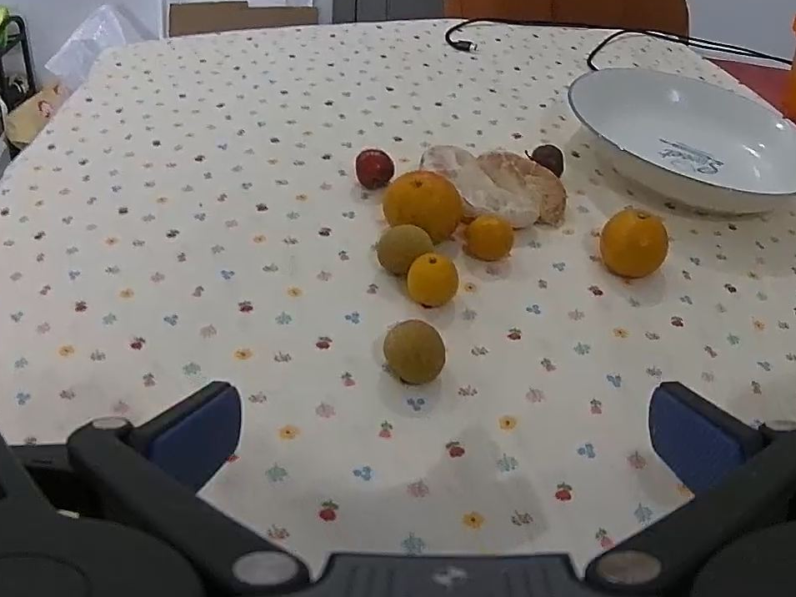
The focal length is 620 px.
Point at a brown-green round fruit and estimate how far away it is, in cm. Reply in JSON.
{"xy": [415, 351], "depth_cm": 25.2}
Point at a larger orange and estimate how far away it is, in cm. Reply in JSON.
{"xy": [424, 200], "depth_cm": 32.4}
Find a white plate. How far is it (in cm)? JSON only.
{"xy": [707, 147], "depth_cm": 47.2}
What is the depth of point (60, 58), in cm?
140.3
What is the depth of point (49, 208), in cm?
33.3
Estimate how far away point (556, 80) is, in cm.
56.5
